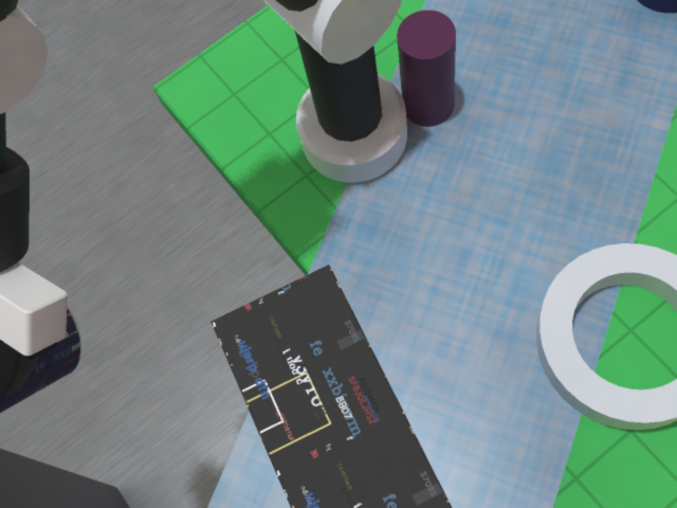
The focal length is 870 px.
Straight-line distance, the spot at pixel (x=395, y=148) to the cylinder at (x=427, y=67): 0.066 meters.
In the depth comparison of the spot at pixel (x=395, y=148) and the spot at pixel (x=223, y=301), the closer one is the spot at pixel (x=395, y=148).
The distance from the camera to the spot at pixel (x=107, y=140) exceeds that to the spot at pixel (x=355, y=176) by 0.969 meters.
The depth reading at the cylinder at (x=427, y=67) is 0.564 meters.
